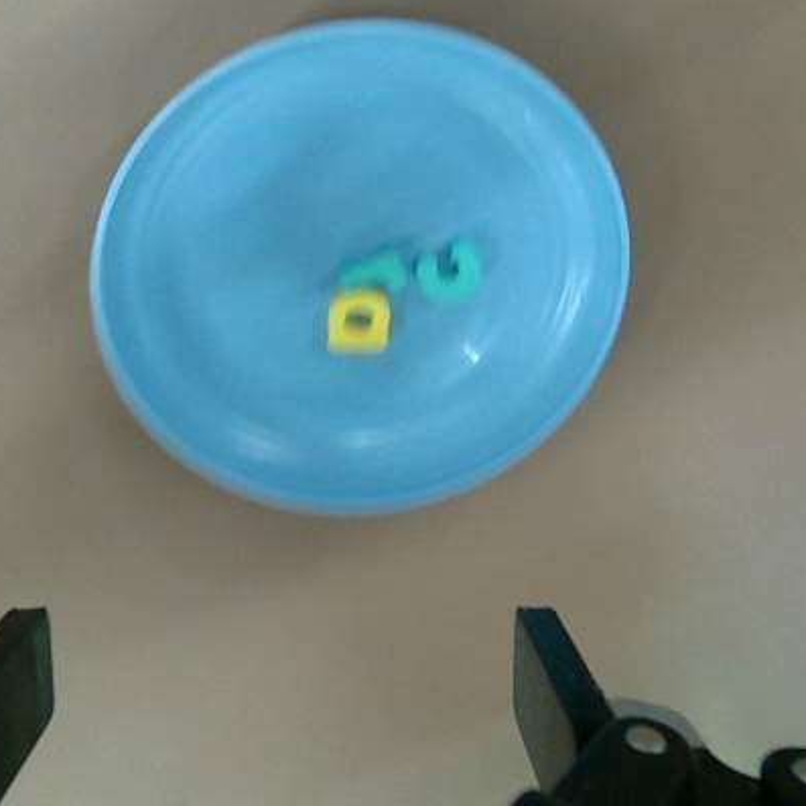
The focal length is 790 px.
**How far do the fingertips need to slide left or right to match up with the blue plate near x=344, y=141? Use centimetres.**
Right 1.3 cm.

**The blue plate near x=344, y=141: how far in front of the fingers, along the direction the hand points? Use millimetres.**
129 mm.

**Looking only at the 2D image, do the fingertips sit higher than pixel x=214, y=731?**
Yes.

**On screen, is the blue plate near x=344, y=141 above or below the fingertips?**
Above.

